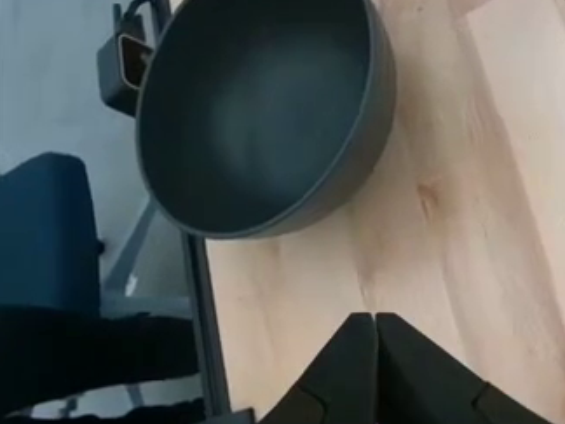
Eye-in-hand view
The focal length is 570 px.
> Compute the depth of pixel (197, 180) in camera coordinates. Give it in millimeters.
326 millimeters
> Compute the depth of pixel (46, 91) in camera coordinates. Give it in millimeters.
2396 millimeters
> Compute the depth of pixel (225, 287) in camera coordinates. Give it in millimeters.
362 millimeters
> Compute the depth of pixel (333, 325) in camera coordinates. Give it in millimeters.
307 millimeters
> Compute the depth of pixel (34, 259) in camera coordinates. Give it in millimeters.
1195 millimeters
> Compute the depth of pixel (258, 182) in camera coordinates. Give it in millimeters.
329 millimeters
